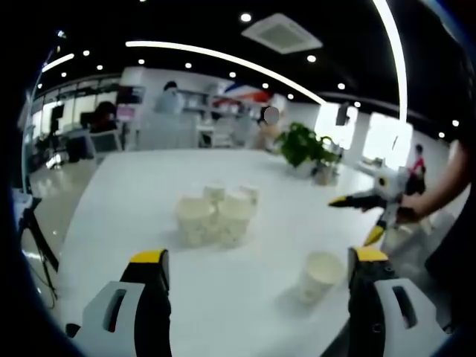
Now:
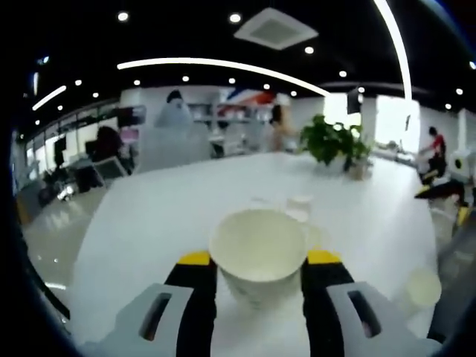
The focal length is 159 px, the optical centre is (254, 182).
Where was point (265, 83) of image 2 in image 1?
[264, 82]
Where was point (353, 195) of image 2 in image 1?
[310, 196]
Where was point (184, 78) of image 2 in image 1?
[186, 65]
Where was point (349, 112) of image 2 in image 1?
[337, 124]
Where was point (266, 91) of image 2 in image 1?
[264, 90]
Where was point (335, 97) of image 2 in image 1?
[330, 107]
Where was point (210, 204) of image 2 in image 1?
[187, 183]
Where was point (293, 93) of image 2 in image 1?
[290, 96]
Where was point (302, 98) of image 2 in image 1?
[298, 102]
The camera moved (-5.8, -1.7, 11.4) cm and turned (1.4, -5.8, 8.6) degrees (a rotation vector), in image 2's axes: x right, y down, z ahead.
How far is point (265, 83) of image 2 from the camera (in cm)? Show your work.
Match in image 1: (264, 82)
Lens distortion: too large to triangulate
Estimated depth ≈ 509.7 cm
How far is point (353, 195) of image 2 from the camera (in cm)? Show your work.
Match in image 1: (310, 196)
Lens distortion: too large to triangulate
Estimated depth ≈ 51.6 cm
